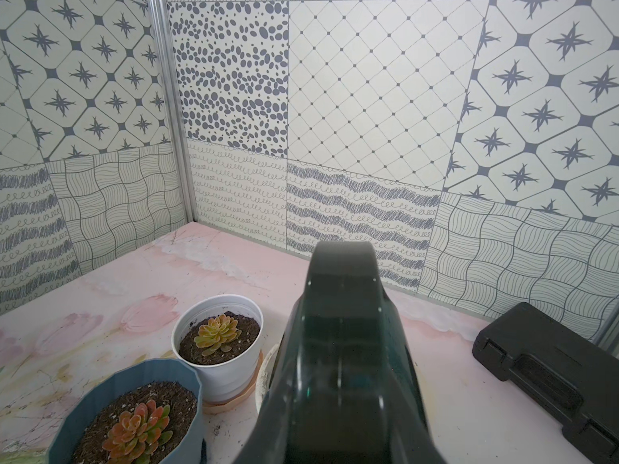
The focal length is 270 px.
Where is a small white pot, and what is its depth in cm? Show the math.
Pixel: (224, 378)
Edges: (198, 302), (249, 381)
Size in pixels = √((249 - 198)² + (381 - 302)²) = 94 px
True size ≈ 14.5 cm
Depth = focal length × true size / size in pixels = 270 × 14.5 / 94 = 41.6 cm
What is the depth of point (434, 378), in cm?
50.4
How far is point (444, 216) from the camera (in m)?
0.63
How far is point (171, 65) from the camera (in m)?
0.78
